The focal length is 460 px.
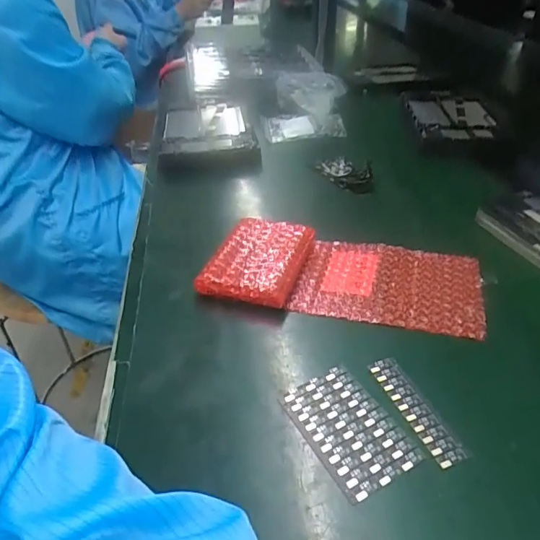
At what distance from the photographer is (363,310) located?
1.450 feet

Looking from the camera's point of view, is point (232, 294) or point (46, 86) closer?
point (232, 294)

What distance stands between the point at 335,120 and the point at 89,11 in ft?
2.688

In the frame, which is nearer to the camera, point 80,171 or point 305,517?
point 305,517

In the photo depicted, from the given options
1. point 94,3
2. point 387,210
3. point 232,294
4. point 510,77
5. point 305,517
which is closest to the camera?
point 305,517

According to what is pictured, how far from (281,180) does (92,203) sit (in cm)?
33.6

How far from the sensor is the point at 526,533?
28.6 centimetres

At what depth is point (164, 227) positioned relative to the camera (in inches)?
23.87

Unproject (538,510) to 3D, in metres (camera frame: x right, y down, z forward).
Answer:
(0.172, 0.154, 0.294)

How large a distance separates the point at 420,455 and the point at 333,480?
0.215 ft

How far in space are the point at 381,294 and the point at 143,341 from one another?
23.4cm

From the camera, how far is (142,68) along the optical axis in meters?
1.438

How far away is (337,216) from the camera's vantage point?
0.721m

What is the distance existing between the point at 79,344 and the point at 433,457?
4.052ft

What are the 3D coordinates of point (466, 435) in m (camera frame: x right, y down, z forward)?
(0.143, 0.120, 0.332)

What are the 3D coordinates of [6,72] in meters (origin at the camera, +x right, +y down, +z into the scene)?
(-0.372, -0.279, 0.648)

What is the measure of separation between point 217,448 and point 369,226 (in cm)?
49.9

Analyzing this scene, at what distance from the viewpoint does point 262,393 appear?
0.374 m

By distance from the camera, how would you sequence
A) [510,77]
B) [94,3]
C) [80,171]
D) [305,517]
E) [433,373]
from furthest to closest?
1. [510,77]
2. [94,3]
3. [80,171]
4. [433,373]
5. [305,517]

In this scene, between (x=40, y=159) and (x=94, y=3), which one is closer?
(x=40, y=159)

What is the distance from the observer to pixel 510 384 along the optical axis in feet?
1.135

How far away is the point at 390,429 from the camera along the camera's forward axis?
34.2 centimetres

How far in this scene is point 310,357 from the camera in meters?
0.403
